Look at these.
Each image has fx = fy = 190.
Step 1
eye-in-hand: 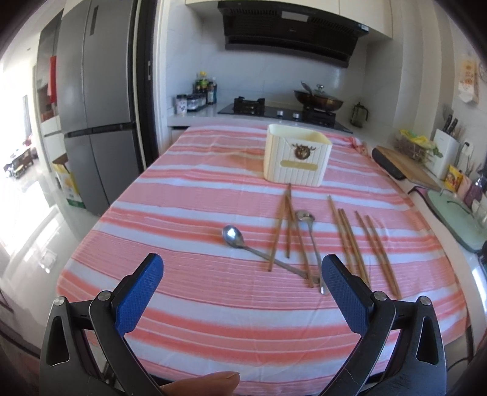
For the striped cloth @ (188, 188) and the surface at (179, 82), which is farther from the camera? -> the surface at (179, 82)
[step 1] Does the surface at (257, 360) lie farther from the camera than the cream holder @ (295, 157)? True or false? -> false
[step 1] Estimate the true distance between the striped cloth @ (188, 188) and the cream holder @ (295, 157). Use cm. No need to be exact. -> 26 cm
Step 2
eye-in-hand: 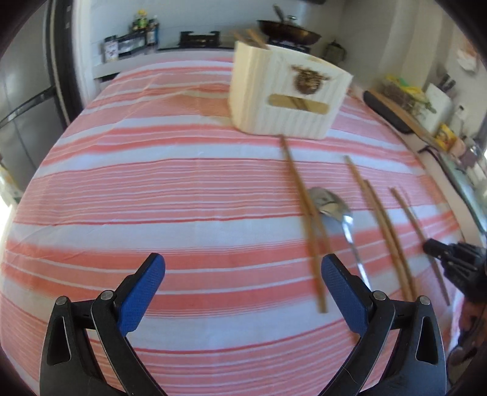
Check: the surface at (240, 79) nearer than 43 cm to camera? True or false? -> true
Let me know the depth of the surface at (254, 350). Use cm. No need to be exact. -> 10 cm
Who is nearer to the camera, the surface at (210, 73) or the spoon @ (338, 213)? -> the spoon @ (338, 213)
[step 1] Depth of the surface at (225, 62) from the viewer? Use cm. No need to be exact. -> 110 cm
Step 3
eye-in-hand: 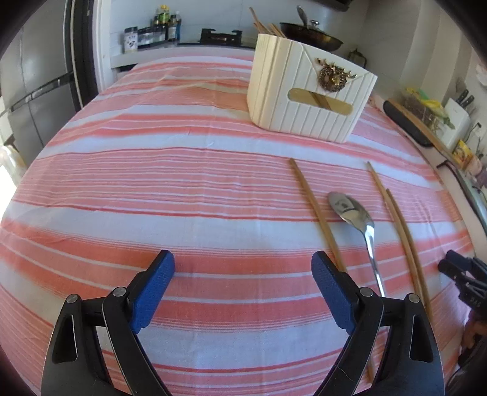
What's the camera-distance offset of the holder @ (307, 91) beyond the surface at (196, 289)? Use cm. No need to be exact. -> 8 cm
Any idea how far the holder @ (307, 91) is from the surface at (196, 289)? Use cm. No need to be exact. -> 23 cm
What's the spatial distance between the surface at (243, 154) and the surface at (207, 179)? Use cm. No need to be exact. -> 5 cm
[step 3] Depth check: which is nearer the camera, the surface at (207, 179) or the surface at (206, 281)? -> the surface at (206, 281)
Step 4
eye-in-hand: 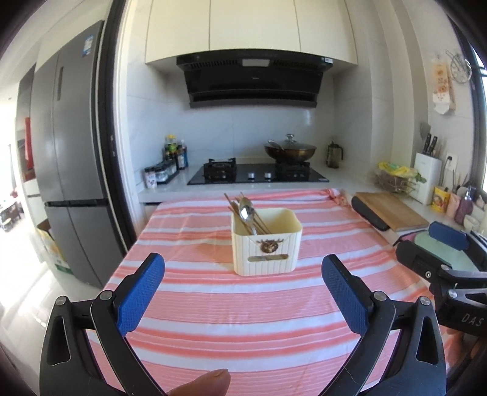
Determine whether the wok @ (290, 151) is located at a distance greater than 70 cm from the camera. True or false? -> true
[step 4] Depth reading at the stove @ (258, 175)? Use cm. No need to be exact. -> 105 cm
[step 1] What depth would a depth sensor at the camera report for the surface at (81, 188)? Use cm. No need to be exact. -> 116 cm
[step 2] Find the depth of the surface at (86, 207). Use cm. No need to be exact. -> 15 cm
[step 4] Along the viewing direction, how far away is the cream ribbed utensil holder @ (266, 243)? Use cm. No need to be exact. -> 40 cm
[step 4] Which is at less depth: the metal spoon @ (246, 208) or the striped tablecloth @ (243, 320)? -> the striped tablecloth
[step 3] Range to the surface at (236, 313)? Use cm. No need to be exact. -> 10 cm
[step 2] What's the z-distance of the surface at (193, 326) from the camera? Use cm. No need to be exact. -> 11 cm
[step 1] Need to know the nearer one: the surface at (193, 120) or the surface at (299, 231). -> the surface at (299, 231)
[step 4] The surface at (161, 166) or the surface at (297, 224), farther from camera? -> the surface at (161, 166)
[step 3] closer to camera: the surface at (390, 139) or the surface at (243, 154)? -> the surface at (243, 154)
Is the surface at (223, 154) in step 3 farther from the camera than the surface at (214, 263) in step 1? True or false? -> false
